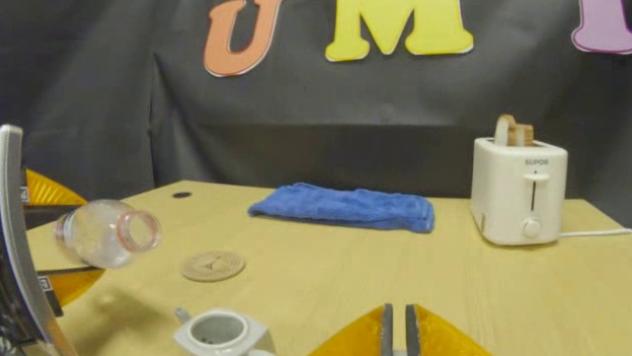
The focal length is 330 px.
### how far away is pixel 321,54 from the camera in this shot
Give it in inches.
Close to 30.2 in.

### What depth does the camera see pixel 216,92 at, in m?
0.938 m.

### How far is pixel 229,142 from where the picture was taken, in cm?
I'd estimate 94.2 cm.

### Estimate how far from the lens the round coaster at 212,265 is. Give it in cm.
Somewhere near 43.2 cm.

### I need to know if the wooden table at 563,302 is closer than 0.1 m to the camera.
nope

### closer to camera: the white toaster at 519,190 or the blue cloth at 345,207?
That's the white toaster.

